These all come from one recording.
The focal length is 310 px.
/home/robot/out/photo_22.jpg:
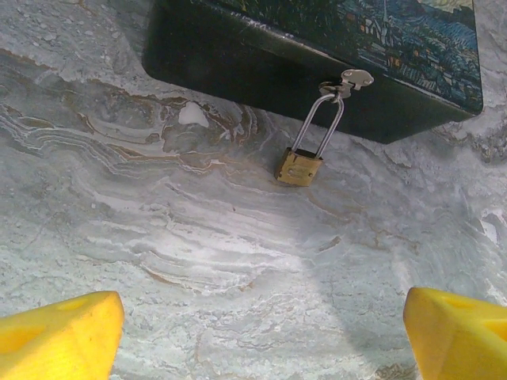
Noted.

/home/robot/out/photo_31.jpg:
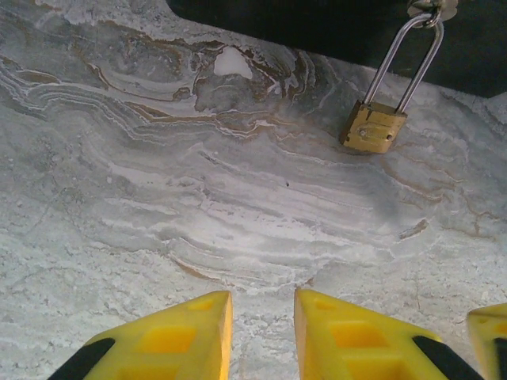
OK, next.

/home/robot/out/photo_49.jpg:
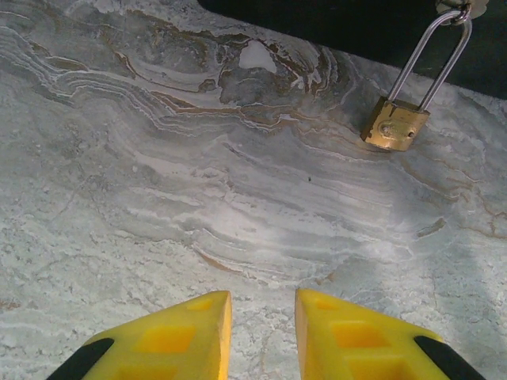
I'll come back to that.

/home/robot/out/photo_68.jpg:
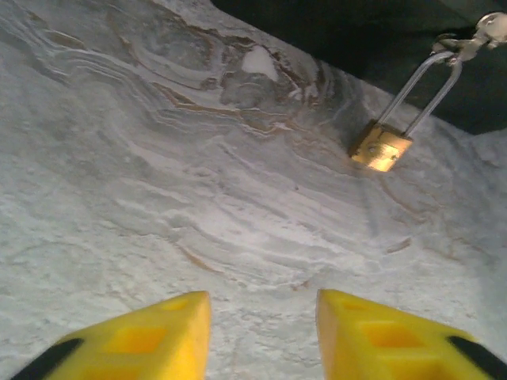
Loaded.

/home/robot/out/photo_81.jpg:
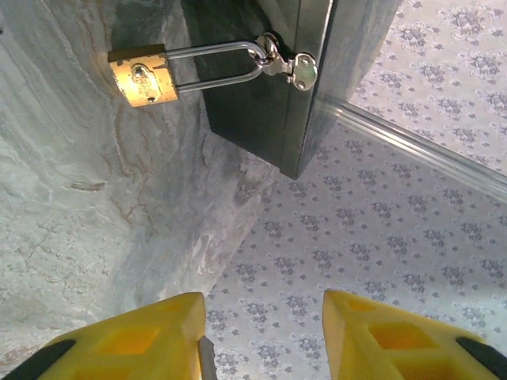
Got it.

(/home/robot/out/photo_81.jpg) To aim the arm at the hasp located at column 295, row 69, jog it 1.6 centimeters right and 6.0 centimeters up.
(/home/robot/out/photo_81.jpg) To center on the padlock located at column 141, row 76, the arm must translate left.
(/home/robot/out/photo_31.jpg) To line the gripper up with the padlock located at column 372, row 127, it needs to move 6.1 centimeters right.
